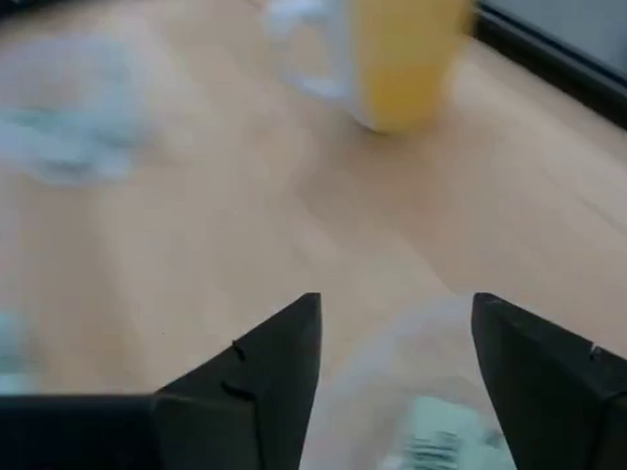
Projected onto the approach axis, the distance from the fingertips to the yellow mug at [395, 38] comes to 13.6 cm.
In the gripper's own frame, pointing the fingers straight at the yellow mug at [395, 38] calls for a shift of 1.0 cm to the right and 7.4 cm up.
